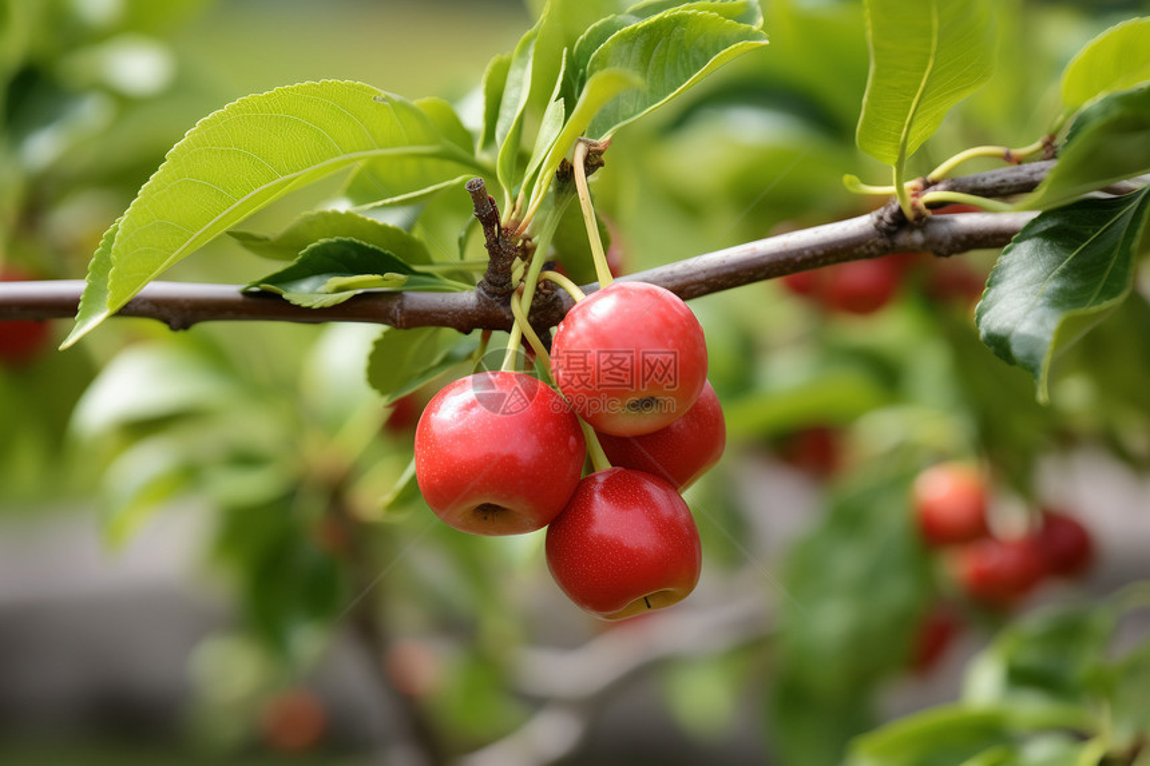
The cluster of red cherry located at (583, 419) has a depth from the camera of eight inches.
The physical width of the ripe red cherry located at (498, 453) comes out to one inch.
